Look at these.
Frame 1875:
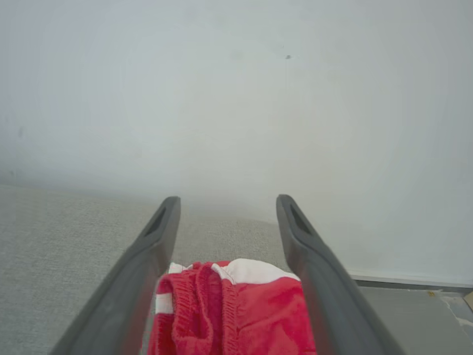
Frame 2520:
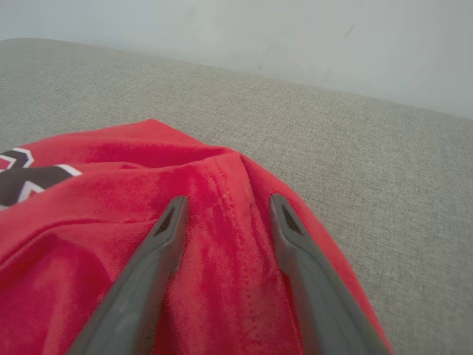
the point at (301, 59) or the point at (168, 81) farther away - the point at (301, 59)
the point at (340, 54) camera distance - 329 mm
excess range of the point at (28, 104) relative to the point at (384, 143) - 86 mm
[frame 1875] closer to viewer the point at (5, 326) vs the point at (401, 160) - the point at (5, 326)
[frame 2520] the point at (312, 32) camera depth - 327 mm
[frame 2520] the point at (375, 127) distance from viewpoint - 164 mm
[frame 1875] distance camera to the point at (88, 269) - 234 mm
